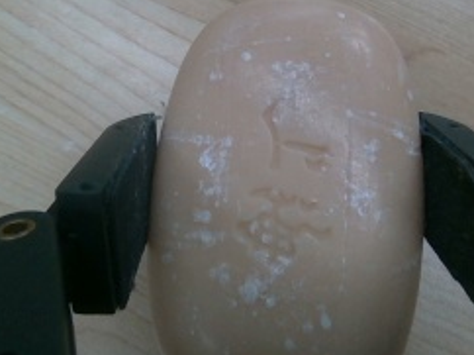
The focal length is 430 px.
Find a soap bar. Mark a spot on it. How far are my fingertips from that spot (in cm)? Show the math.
Where the fingertips would meet: at (281, 146), depth ≈ 11.2 cm
Soap bar: at (284, 250), depth ≈ 7.0 cm
Forward = object depth − fingertip depth = 7.0 − 11.2 = -4.2 cm
Right of the fingertips ≈ -0.3 cm
Down from the fingertips ≈ 1.5 cm
Distance = √(forward² + right² + down²) = √((-4.2)² + (-0.3)² + 1.5²) = 4.5 cm
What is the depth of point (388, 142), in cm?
7.8
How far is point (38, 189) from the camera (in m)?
0.12
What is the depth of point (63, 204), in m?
0.06
